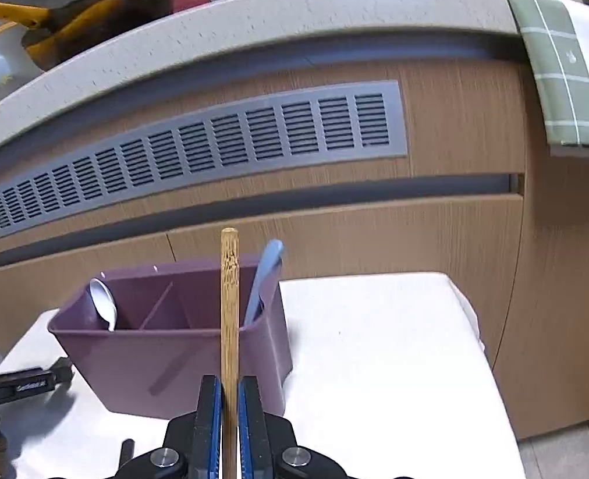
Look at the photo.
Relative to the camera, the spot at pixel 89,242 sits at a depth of 44.1cm.
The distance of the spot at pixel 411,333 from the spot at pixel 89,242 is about 42.4cm.
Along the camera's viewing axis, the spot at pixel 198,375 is 22.8cm out.
